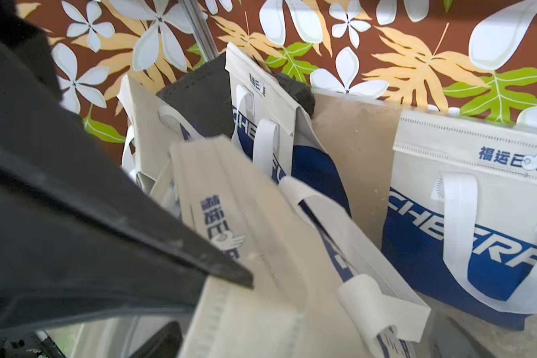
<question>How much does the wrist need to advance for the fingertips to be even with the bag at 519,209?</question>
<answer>The bag at 519,209 is 130 millimeters ahead.</answer>
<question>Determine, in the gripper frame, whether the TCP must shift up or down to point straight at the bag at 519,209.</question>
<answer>It's down.</answer>
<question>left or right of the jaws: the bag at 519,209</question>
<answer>Right, as far as I can tell.</answer>
